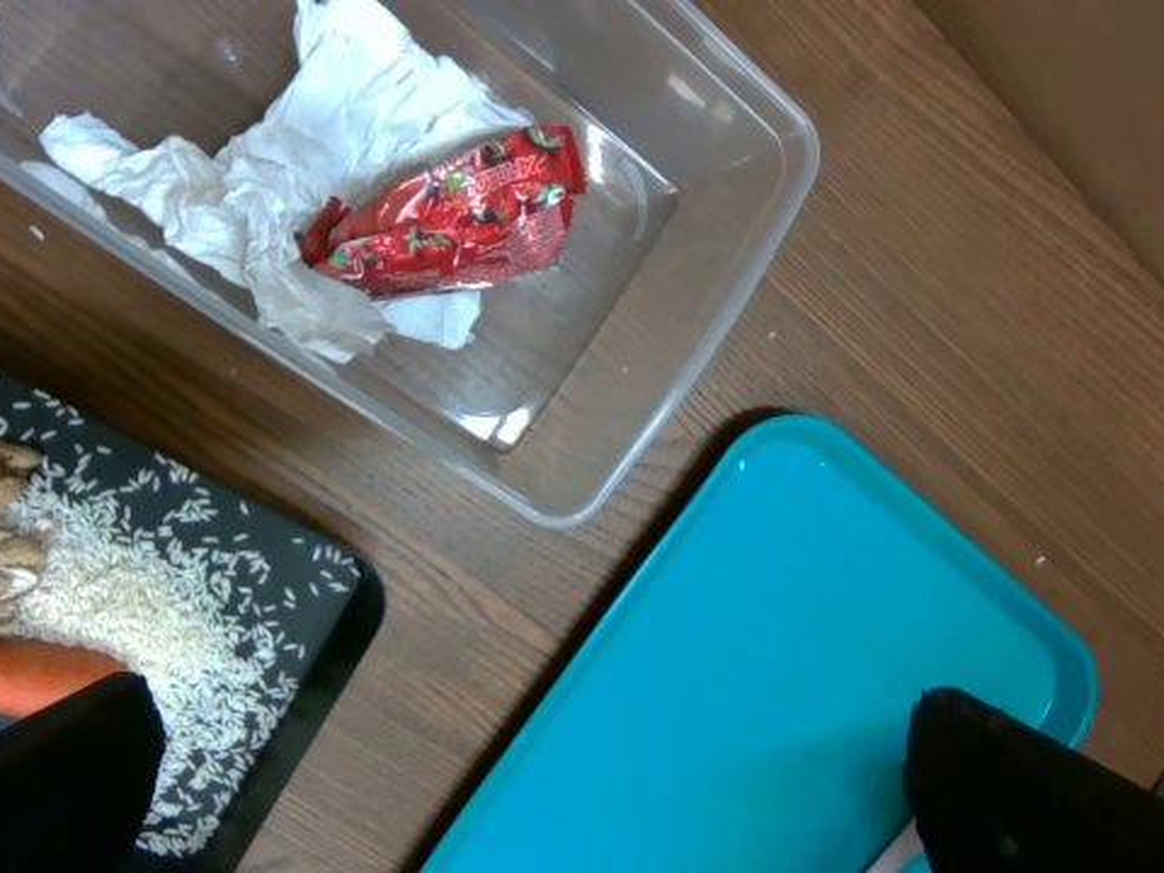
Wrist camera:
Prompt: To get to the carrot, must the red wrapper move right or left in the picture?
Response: Left

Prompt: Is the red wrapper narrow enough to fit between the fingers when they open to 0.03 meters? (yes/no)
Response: No

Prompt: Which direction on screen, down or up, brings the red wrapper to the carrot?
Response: Down

